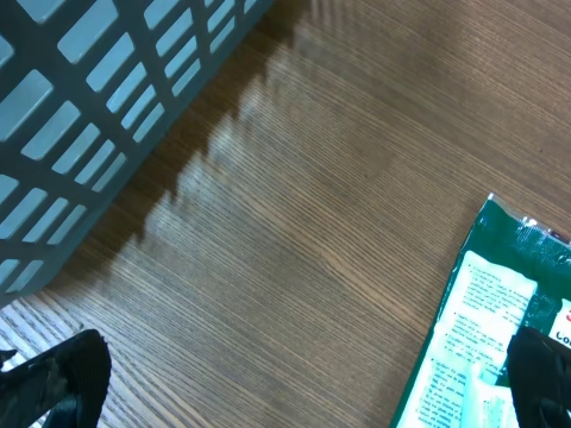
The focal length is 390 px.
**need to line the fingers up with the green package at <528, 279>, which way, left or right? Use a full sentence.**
To grasp the green package at <528, 279>, the jaws have to slide right.

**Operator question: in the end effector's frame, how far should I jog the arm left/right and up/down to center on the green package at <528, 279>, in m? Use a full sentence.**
Aligning the claw with the green package at <528, 279> in the gripper's own frame takes 0.150 m right and 0.085 m down.

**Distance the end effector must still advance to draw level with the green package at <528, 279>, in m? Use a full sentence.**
For the fingertips to be even with the green package at <528, 279>, the arm must advance 0.147 m.

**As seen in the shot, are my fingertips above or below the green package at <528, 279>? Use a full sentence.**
The fingertips appear below the green package at <528, 279> in the shot.

